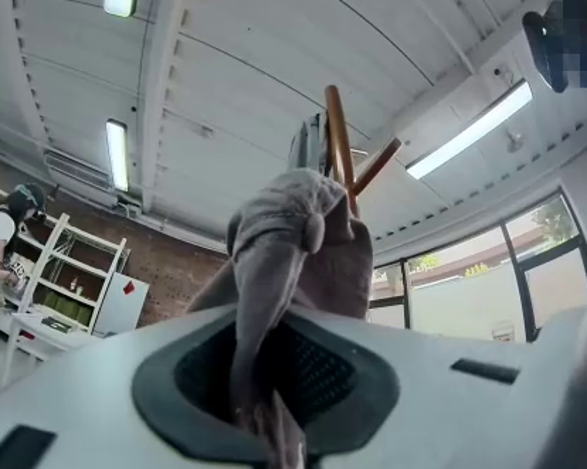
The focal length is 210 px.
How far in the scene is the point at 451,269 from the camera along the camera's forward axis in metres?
3.11

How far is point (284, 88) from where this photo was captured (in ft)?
4.85

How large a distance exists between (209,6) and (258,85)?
711mm

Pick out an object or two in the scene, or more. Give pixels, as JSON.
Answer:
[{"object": "grey cloth", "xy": [297, 254]}]

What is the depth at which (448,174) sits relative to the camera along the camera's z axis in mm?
2286

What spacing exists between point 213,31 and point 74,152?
2.96 metres

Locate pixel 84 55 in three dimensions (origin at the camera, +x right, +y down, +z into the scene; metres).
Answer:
(-1.859, -1.576, 0.950)

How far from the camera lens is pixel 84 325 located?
1980 millimetres

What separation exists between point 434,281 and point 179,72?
14.244 feet

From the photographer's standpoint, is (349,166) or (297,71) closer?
(349,166)

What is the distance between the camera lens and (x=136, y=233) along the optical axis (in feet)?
10.29

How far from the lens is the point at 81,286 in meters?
2.09

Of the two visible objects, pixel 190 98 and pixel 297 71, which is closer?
pixel 297 71

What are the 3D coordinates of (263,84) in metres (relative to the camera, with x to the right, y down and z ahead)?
(-0.214, -1.197, 1.438)

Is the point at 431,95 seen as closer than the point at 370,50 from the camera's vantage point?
No

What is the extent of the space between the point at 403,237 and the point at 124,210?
4762 mm

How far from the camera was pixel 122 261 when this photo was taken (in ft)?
9.18

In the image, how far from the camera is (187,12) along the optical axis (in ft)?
2.85
